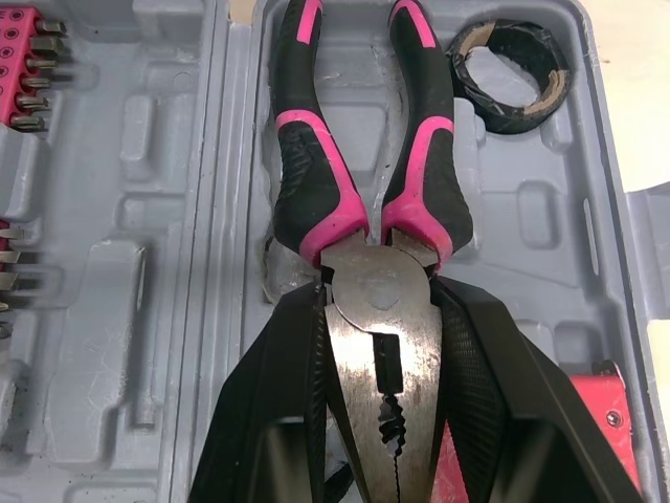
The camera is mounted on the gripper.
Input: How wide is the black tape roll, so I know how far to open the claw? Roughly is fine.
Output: 44 millimetres
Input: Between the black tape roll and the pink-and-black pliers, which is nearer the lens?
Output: the pink-and-black pliers
